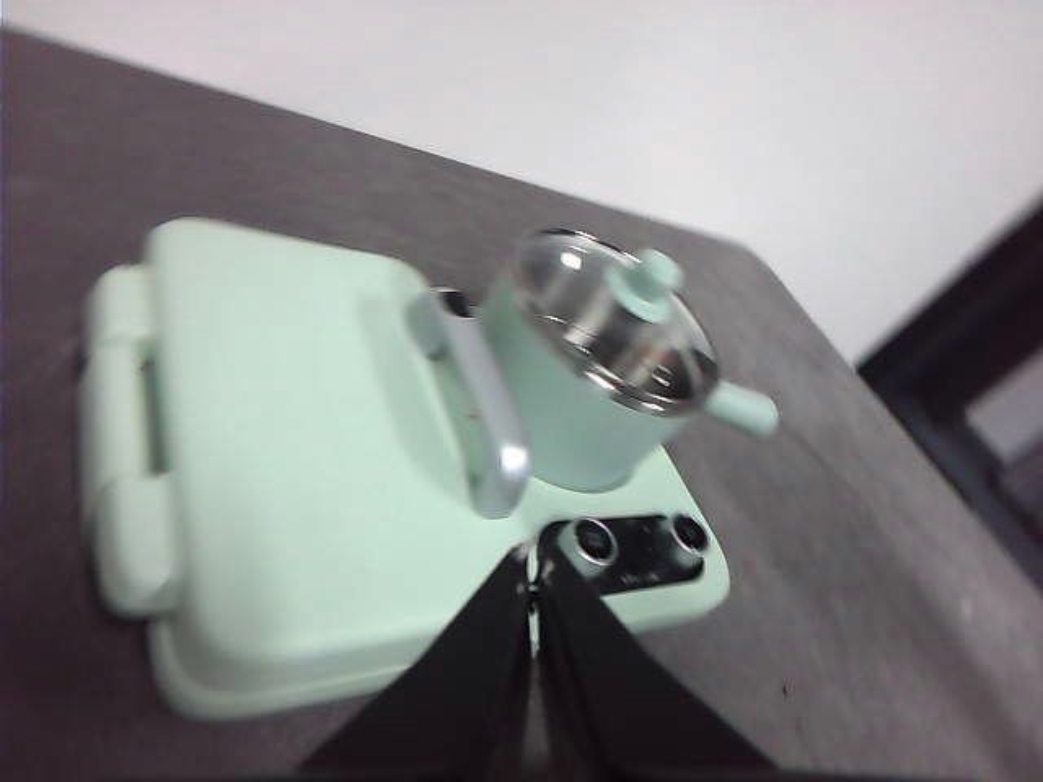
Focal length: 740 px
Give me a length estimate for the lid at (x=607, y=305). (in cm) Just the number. 15.3
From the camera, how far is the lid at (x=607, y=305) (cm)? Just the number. 45.7
